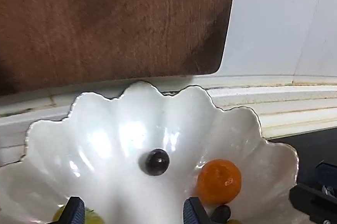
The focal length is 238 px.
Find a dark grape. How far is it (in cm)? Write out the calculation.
Position in the image: (157, 162)
Opposite edges: (156, 148), (156, 175)
Apparent span = 175 - 148 = 27 px
Real span ≈ 2.9 cm
Depth = focal length * real span / apparent span = 238 * 2.9 / 27 = 25.6 cm
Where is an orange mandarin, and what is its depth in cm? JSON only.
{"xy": [220, 181], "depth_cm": 21.0}
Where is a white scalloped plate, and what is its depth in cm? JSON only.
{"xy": [136, 119], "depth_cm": 26.6}
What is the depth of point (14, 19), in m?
0.16
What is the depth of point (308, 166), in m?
0.25
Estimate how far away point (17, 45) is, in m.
0.18
